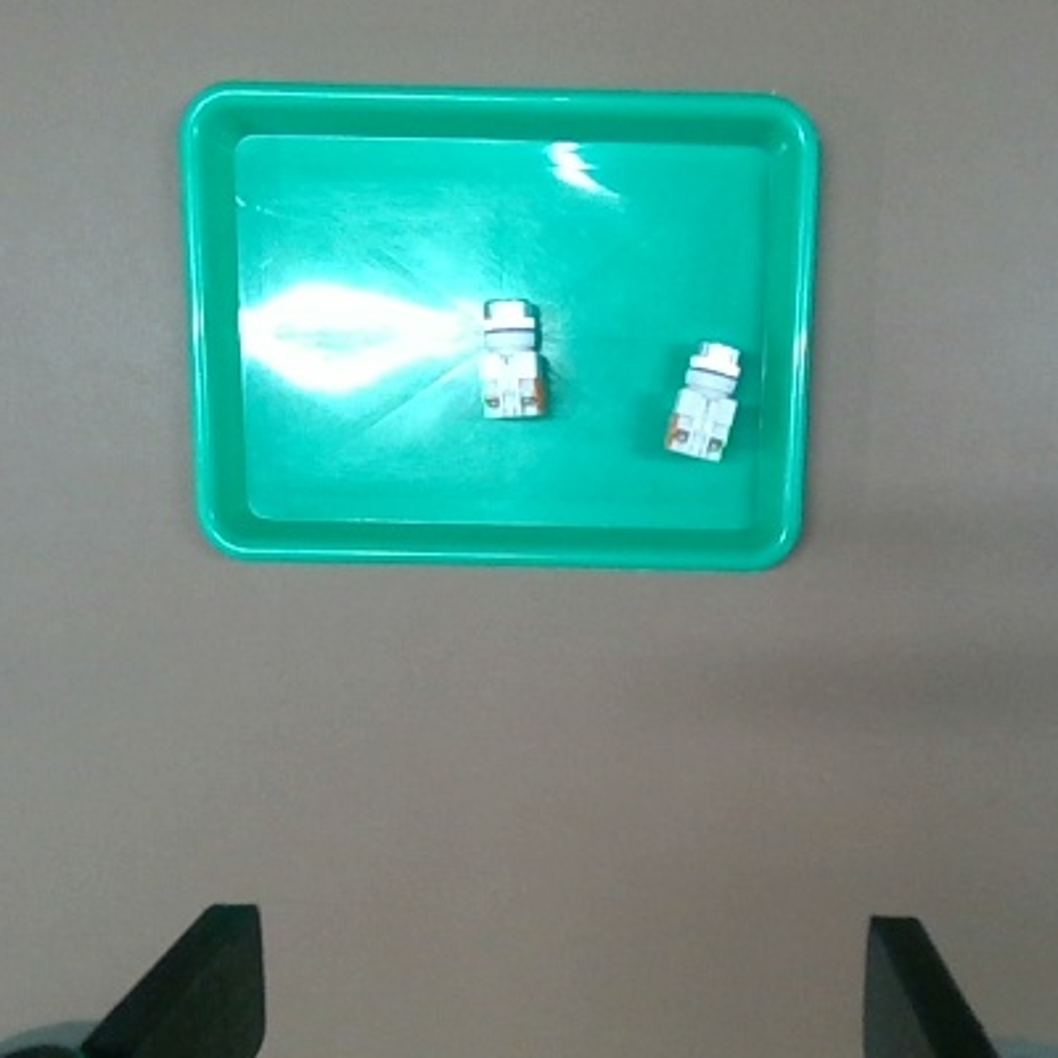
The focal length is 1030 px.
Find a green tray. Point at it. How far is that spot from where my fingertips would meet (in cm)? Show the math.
Where the fingertips would meet: at (565, 975), depth ≈ 16.4 cm
Green tray: at (361, 218), depth ≈ 56.5 cm
Ahead = object depth - fingertip depth = 56.5 - 16.4 = 40.1 cm
Right of the fingertips ≈ -13.8 cm
Down from the fingertips ≈ -26.7 cm
Total distance = sqrt(ahead^2 + right^2 + down^2) = sqrt(40.1^2 + (-13.8)^2 + (-26.7)^2) = 50.1 cm
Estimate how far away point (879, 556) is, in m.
0.60
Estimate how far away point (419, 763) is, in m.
0.62
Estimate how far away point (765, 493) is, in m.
0.58
